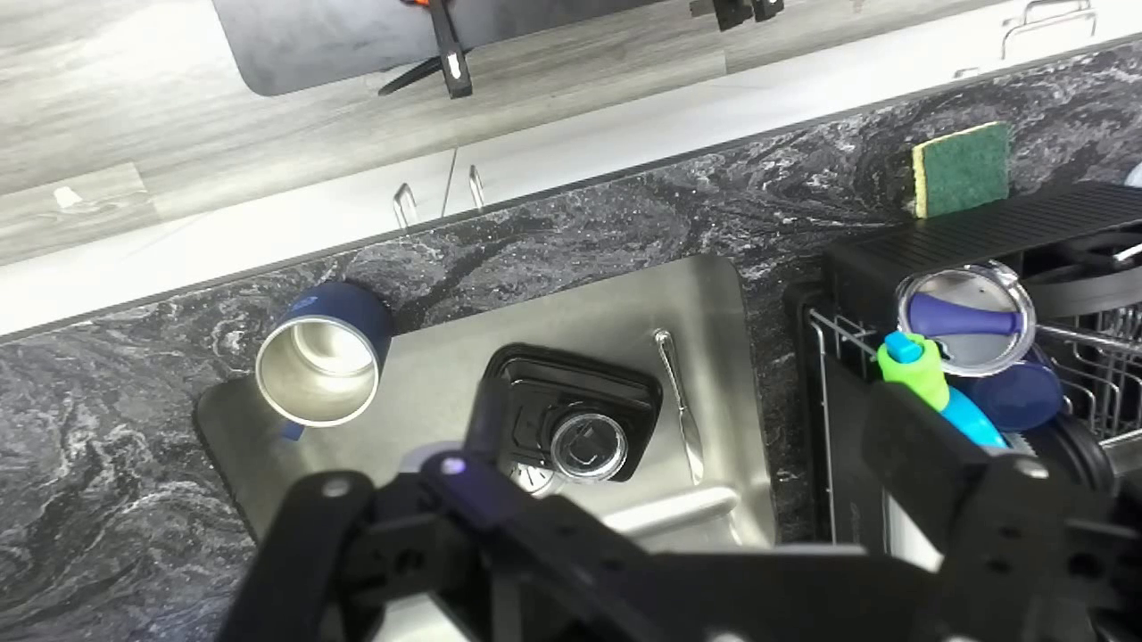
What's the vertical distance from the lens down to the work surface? The camera is 0.554 m above the work surface.
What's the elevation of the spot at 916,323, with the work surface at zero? Measured up from the work surface, the spot at 916,323 is at 0.153 m.
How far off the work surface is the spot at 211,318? The spot at 211,318 is 0.000 m above the work surface.
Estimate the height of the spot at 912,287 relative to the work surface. Measured up from the work surface, the spot at 912,287 is at 0.145 m.
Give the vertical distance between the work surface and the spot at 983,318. The spot at 983,318 is 0.166 m above the work surface.
